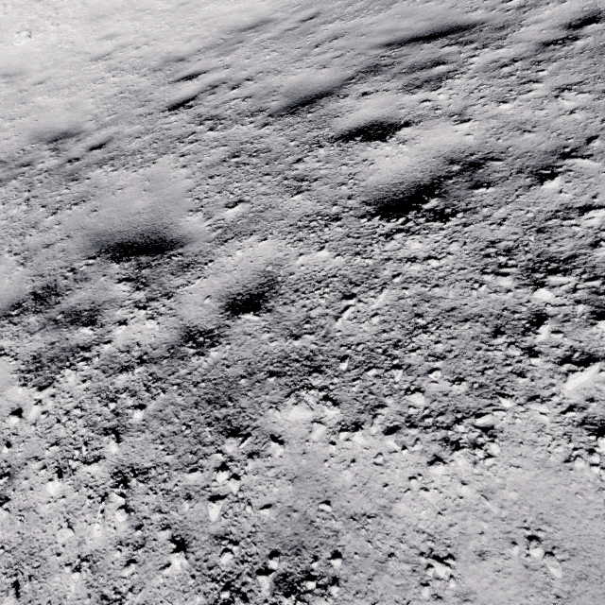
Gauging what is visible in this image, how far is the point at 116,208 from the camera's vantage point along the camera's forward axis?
3.21 meters

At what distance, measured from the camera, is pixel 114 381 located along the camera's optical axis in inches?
77.2

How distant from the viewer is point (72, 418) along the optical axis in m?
1.89

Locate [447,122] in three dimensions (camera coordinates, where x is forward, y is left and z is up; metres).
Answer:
(2.60, -1.25, 1.55)

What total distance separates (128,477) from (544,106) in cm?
385

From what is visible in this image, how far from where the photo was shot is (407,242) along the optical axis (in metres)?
2.01

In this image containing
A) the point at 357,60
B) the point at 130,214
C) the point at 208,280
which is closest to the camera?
the point at 208,280

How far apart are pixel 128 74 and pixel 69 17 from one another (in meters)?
4.30

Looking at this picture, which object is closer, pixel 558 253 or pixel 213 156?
pixel 558 253

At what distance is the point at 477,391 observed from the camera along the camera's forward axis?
139 centimetres

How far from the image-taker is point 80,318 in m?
2.37

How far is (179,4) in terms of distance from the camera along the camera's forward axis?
7254 mm

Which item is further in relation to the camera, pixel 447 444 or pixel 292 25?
pixel 292 25

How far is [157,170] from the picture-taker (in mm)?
3482

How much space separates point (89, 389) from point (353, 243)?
2010 mm

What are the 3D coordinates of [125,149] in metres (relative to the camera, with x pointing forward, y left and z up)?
(4.06, 2.38, 2.05)

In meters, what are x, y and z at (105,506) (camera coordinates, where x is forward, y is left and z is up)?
(1.55, 1.01, -1.04)

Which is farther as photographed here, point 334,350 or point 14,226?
point 14,226

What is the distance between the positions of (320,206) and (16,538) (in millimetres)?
2713

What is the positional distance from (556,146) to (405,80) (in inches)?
69.8

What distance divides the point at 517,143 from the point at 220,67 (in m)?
4.84

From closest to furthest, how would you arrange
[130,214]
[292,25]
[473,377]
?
[473,377], [130,214], [292,25]

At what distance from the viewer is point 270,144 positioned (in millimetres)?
3195
